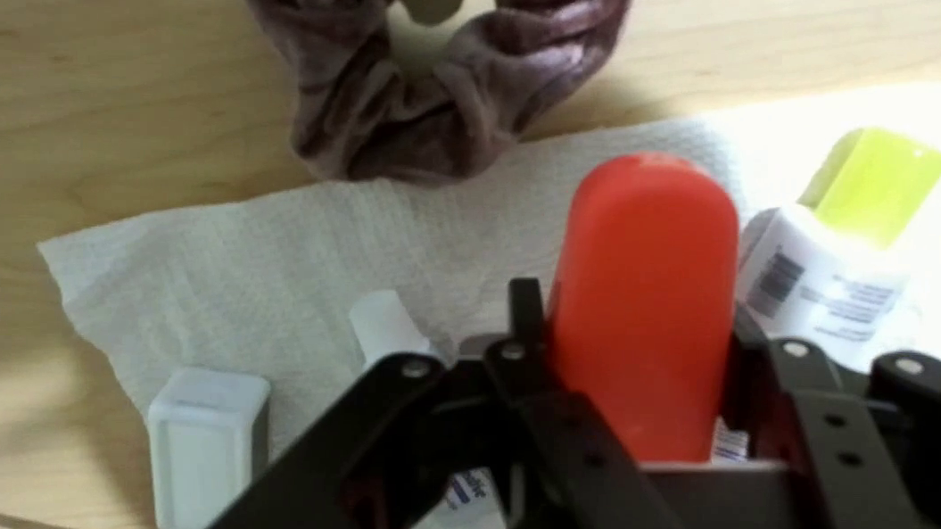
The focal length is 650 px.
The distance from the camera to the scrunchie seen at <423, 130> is 6.5 inches.
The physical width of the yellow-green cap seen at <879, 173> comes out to 1.1 inches.
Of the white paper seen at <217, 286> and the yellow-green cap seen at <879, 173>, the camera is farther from the white paper.
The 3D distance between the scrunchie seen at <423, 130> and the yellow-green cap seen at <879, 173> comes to 4.7 inches.
